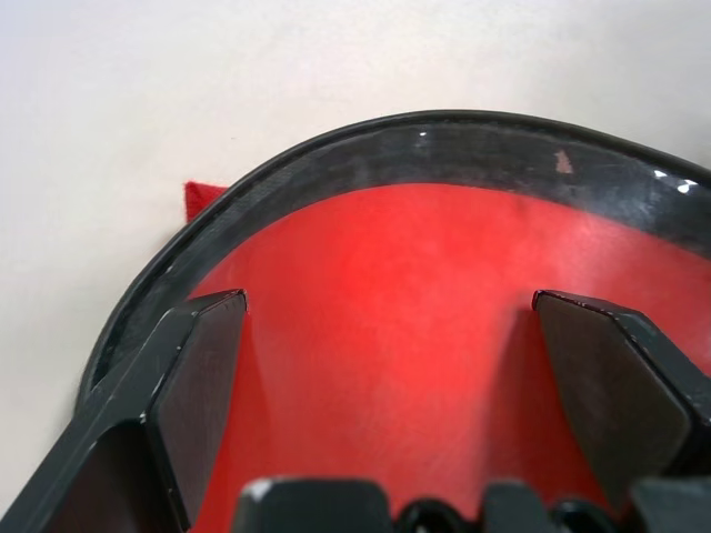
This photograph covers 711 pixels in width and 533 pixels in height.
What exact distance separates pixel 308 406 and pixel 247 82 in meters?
0.13

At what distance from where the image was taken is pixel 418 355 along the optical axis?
0.10m

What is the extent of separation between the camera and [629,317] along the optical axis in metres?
0.07

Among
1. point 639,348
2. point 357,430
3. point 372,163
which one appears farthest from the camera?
point 372,163

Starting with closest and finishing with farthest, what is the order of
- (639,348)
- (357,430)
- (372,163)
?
1. (639,348)
2. (357,430)
3. (372,163)

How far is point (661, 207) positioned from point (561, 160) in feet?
0.09

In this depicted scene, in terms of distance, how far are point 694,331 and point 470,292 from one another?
5.2 centimetres

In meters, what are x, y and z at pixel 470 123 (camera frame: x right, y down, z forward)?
(0.034, -0.044, 0.130)

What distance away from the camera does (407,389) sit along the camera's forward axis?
3.78 inches

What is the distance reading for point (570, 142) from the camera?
124mm

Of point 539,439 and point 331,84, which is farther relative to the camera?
point 331,84

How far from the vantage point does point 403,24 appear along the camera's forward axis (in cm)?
18.7

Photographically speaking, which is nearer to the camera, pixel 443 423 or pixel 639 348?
pixel 639 348

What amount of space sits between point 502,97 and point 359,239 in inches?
3.67

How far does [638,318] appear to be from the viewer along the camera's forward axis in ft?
0.24

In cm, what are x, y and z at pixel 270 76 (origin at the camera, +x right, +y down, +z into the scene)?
(-3.4, -7.8, 17.4)

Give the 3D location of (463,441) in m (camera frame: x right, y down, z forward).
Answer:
(0.023, 0.036, 0.091)

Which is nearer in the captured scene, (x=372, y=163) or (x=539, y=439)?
(x=539, y=439)

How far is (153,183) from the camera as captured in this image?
0.14 m

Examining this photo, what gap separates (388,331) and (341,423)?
2.3cm

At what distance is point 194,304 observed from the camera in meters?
0.09

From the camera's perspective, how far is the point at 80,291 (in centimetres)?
12.3
